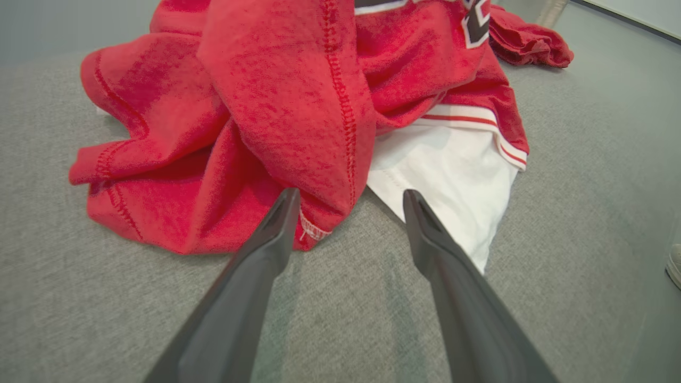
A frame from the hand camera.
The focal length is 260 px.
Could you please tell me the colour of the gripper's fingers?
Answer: Dark grey or black
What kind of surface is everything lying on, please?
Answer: A plain grey, finely textured surface
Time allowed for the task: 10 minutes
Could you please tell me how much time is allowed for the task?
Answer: 10 minutes
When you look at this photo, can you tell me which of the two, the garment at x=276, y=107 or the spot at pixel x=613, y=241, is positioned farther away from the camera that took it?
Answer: the spot at pixel x=613, y=241
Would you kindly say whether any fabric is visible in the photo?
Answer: Yes, there is.
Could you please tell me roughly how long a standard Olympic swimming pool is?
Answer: A standard Olympic swimming pool is 50 metres long.
